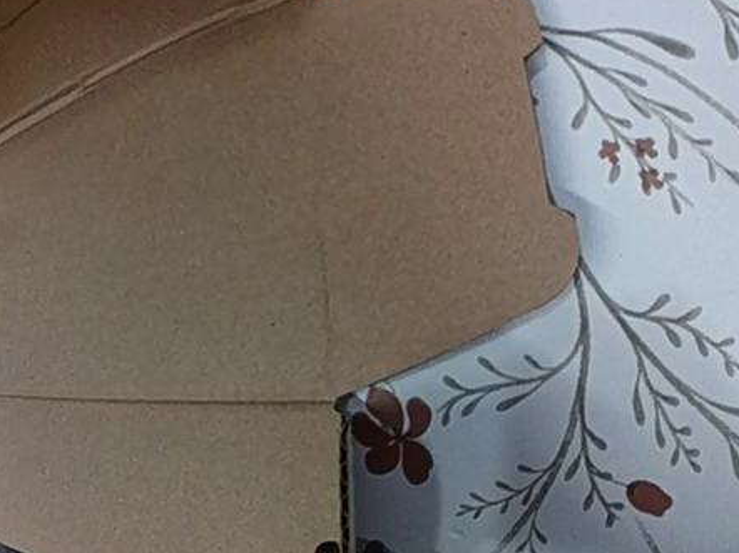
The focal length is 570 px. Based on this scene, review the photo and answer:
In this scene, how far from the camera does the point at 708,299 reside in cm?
8.2

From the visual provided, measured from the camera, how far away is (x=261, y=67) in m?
0.119

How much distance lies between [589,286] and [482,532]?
0.048 metres

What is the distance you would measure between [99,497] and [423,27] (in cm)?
14.0

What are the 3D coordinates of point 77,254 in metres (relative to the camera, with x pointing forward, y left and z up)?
(0.143, 0.080, 0.006)

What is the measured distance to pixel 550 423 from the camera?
0.304ft

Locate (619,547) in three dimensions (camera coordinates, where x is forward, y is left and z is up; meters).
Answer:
(0.085, -0.044, -0.047)

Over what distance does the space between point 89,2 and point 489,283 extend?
0.145 m

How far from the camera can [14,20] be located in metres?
0.165

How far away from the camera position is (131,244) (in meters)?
0.134

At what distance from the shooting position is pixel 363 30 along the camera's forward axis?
109 millimetres

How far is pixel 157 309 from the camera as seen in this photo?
0.129 m

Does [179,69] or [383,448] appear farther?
[179,69]

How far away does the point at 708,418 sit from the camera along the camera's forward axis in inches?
3.18

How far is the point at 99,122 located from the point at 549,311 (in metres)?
0.126

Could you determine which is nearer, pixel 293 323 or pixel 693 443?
pixel 693 443

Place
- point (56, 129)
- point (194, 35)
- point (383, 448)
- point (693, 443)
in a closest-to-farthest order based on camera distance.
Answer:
point (693, 443) < point (383, 448) < point (194, 35) < point (56, 129)

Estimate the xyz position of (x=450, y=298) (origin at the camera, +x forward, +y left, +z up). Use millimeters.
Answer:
(100, -14, -4)

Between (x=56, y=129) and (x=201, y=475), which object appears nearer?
(x=201, y=475)

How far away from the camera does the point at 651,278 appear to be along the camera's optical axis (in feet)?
0.284

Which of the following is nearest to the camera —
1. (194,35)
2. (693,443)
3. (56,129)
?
(693,443)

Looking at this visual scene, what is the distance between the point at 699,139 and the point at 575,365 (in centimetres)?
4.4
